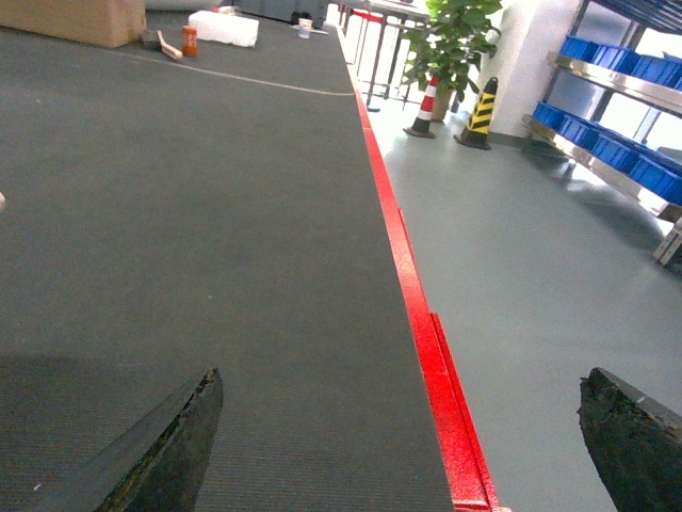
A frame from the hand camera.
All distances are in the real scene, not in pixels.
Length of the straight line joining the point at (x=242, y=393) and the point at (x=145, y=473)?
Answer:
roughly 299 millimeters
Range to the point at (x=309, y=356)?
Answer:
roughly 406 millimeters
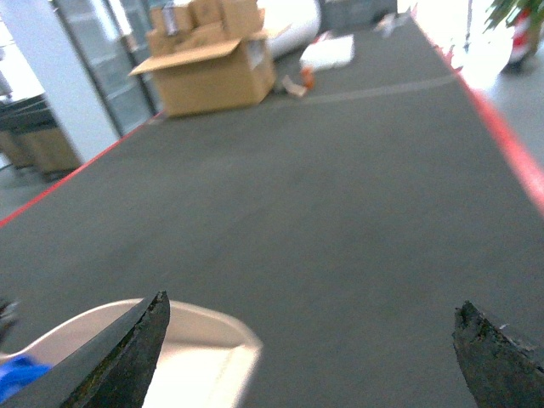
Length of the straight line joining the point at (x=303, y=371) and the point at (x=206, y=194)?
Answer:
roughly 537 millimeters
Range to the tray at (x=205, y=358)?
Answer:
roughly 299 millimeters
